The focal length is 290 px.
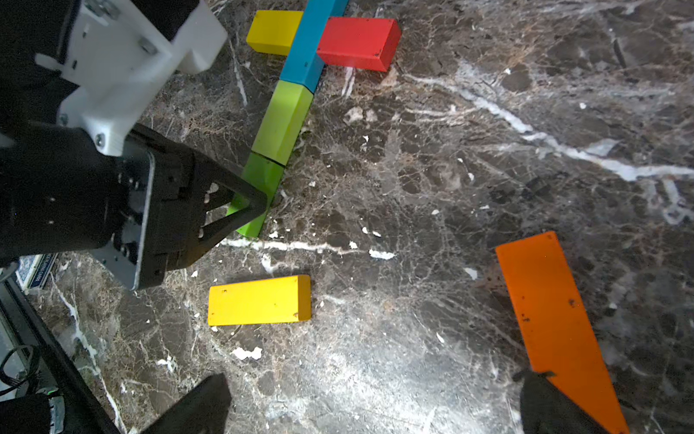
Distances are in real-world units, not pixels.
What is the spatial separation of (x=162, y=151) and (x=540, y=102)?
20.5 centimetres

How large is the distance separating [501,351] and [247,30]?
347 millimetres

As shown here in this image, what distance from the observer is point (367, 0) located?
23.9 cm

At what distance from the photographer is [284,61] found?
0.28 metres

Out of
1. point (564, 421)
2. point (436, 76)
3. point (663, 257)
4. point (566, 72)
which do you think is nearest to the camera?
point (564, 421)

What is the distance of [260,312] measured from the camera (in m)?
0.22

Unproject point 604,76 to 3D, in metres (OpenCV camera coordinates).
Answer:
(0.139, -0.071, 0.148)

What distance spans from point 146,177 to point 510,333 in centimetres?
19.6

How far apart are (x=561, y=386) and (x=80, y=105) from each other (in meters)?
0.27

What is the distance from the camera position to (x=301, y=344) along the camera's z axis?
21.2 centimetres

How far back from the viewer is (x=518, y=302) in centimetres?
13.8

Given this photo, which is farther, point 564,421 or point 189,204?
point 189,204

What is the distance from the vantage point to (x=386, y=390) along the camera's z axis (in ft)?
0.58

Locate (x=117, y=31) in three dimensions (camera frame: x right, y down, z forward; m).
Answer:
(-0.108, -0.082, 0.148)

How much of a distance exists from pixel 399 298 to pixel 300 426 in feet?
0.36

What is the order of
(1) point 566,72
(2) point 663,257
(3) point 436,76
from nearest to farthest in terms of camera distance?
(2) point 663,257 < (1) point 566,72 < (3) point 436,76

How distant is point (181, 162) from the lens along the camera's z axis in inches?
6.00

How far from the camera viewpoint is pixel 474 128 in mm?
178

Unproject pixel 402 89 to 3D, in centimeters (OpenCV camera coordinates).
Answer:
(4.1, -8.5, 20.8)

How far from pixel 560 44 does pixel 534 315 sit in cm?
14.5

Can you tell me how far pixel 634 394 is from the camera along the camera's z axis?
0.12m

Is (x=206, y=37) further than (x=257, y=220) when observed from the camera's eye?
No

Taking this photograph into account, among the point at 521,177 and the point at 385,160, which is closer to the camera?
the point at 521,177
